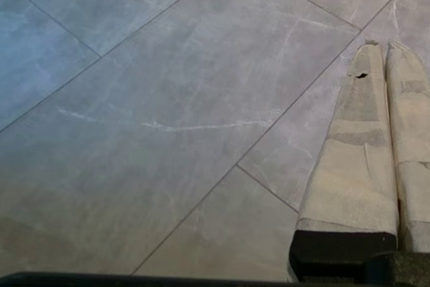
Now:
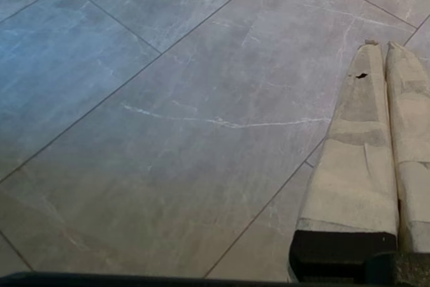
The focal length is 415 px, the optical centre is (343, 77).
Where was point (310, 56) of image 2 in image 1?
[251, 58]
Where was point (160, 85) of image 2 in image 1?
[96, 88]
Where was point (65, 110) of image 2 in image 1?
out of view
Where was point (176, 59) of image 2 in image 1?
[116, 62]
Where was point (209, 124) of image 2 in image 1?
[142, 128]
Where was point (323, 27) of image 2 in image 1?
[266, 29]
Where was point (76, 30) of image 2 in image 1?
[16, 34]
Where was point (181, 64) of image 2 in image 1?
[120, 67]
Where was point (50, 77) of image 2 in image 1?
out of view
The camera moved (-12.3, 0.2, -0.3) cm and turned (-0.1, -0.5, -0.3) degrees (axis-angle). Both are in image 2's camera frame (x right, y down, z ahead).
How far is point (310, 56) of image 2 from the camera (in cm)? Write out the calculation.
In image 1: (251, 58)
Lens distortion: small
Corrected for the turn = (251, 58) rotated by (0.1, 0.5, 0.3) degrees = (255, 57)
Shift in x = 255 - 310 = -55 px
Pixels from centre = 255 - 343 = -88 px
Depth = (focal length × move right - pixels from centre × move ahead) / shift = (415 × (-12.3) - (-88) × (-0.3)) / (-55) = (-5104.5 - 26.4) / (-55) = -5130.9 / (-55) = 93.3 cm
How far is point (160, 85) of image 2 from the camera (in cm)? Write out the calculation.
In image 1: (96, 88)
Lens distortion: small
Corrected for the turn = (96, 88) rotated by (0.1, 0.5, 0.3) degrees = (101, 86)
Shift in x = 101 - 160 = -59 px
Pixels from centre = 101 - 343 = -242 px
Depth = (focal length × move right - pixels from centre × move ahead) / shift = (415 × (-12.3) - (-242) × (-0.3)) / (-59) = (-5104.5 - 72.6) / (-59) = -5177.1 / (-59) = 87.7 cm
